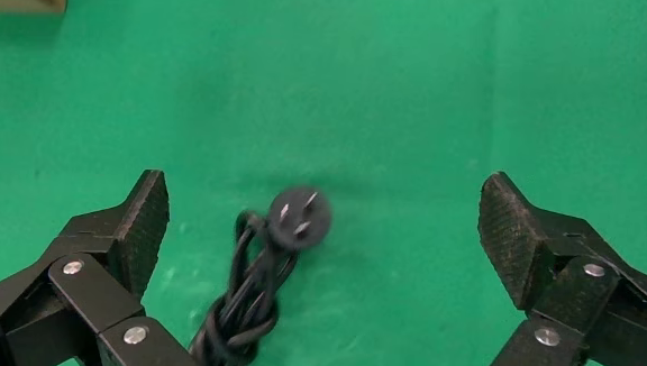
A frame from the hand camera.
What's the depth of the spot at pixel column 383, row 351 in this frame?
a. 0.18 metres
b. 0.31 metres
b.

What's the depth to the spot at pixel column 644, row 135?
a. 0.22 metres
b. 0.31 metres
b.

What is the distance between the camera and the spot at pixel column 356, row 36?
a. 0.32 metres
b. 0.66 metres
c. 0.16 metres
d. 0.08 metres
a.

